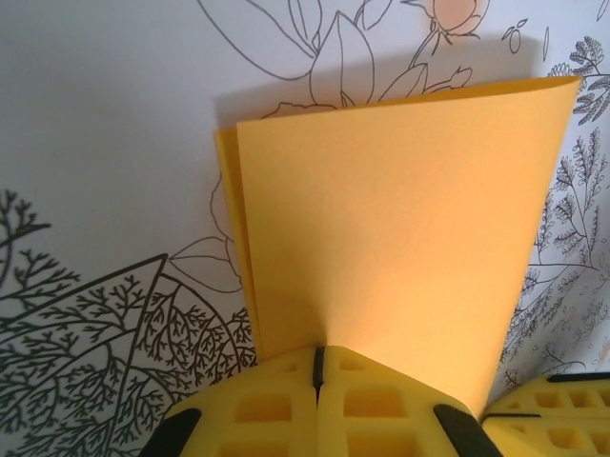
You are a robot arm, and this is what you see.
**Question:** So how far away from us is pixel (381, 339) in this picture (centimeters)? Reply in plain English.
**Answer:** Pixel (381, 339) appears at a camera distance of 10.4 cm.

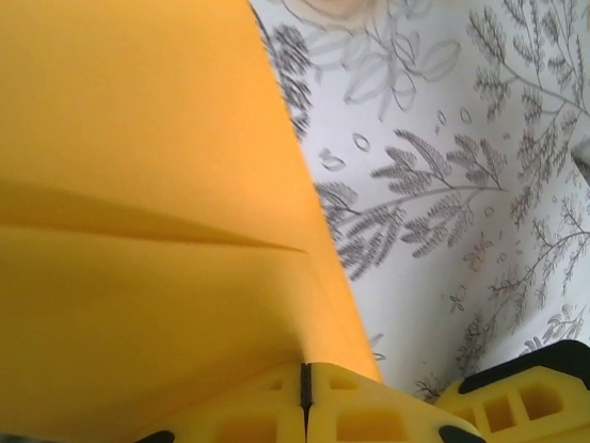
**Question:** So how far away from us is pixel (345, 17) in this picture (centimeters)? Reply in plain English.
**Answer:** Pixel (345, 17) appears at a camera distance of 9.1 cm.

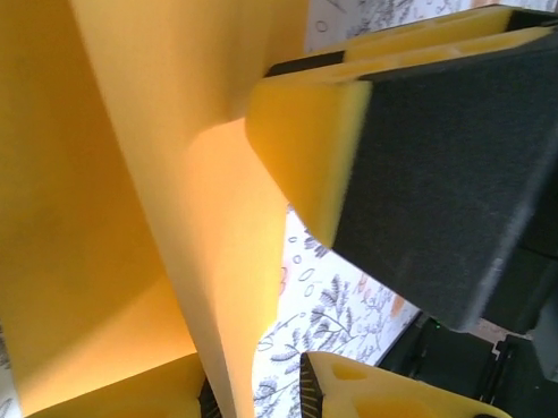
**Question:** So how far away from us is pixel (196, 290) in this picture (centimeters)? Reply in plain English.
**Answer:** Pixel (196, 290) appears at a camera distance of 12.1 cm.

